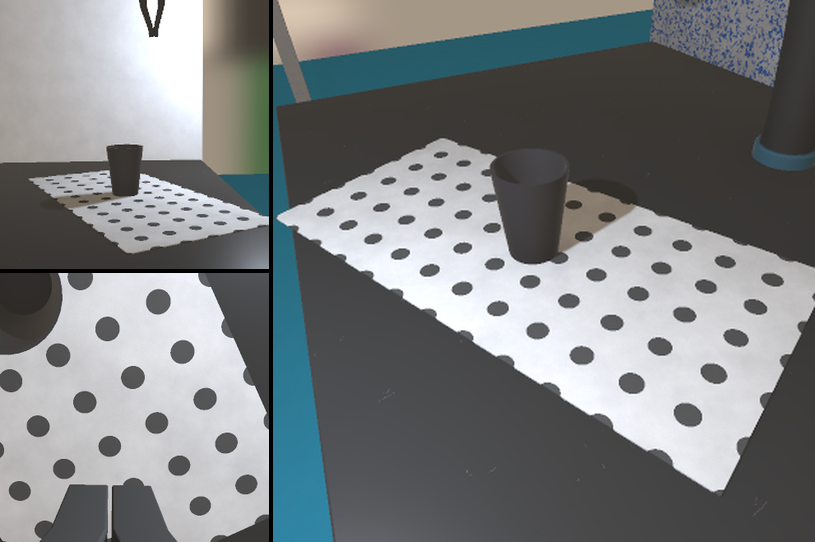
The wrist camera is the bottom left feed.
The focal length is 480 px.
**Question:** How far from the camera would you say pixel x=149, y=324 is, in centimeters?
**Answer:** The depth is 44.2 cm.

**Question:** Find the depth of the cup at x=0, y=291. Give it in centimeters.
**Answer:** The camera is 41.8 cm from the cup at x=0, y=291.

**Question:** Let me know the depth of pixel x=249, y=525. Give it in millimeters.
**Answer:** Roughly 514 mm.

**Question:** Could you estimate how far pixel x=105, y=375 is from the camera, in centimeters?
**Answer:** Around 45.3 cm.

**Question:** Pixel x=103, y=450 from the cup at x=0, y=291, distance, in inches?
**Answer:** ~7.0 in

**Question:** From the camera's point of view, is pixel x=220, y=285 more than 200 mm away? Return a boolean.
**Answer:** true

